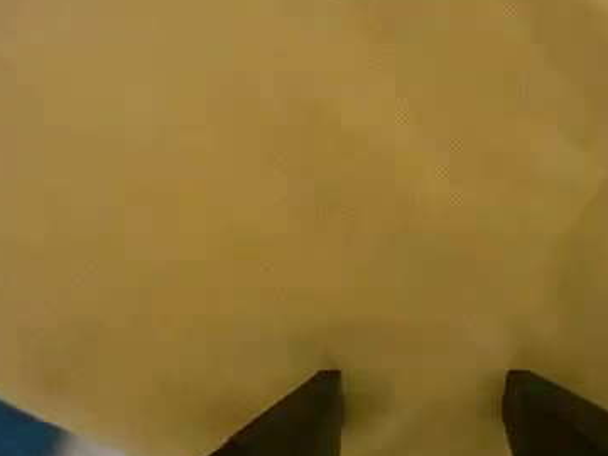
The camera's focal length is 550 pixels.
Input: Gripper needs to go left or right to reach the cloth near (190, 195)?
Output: Left
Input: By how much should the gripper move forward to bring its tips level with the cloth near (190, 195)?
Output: 0.010 metres
